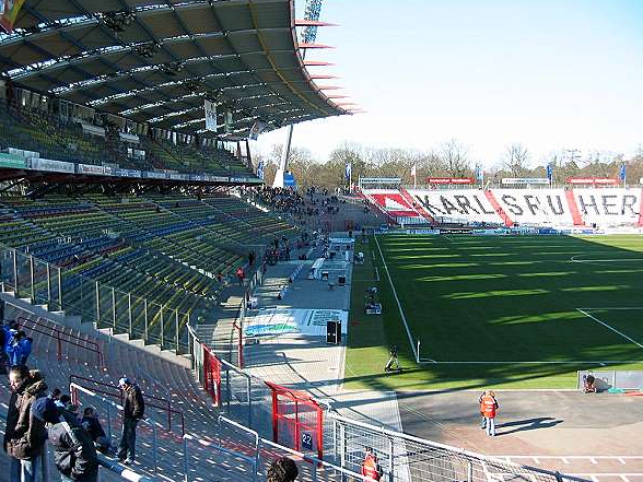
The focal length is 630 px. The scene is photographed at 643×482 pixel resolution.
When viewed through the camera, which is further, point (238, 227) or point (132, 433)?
point (238, 227)

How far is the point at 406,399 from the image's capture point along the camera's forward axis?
1894 cm

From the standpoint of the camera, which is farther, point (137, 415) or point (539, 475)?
point (539, 475)

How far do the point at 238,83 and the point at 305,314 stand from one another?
62.7 ft

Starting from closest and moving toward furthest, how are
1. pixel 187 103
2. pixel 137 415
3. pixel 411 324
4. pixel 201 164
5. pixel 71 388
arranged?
pixel 137 415 < pixel 71 388 < pixel 411 324 < pixel 187 103 < pixel 201 164

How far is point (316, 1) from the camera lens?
169 ft

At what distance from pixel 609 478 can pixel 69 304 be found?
1441cm

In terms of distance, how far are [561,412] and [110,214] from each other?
25.2 meters

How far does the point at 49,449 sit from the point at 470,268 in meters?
41.5

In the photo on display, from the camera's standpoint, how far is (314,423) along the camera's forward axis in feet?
51.1

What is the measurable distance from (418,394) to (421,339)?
695cm

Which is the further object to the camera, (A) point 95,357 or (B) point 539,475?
(A) point 95,357

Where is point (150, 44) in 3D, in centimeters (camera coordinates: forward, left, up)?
(2986, 812, 934)

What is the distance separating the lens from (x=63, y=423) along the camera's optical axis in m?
6.02

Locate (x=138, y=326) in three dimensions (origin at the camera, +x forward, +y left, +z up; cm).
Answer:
(1918, 557, -260)

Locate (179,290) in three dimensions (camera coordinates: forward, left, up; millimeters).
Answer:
(26980, 6064, -2108)

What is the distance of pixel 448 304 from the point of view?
110ft

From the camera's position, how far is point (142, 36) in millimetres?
28442

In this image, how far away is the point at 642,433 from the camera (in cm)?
1617

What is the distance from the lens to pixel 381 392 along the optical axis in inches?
770

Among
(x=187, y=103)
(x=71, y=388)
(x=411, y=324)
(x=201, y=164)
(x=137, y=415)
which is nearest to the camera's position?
(x=137, y=415)

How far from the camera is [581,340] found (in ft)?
84.3

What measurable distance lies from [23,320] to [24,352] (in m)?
5.59
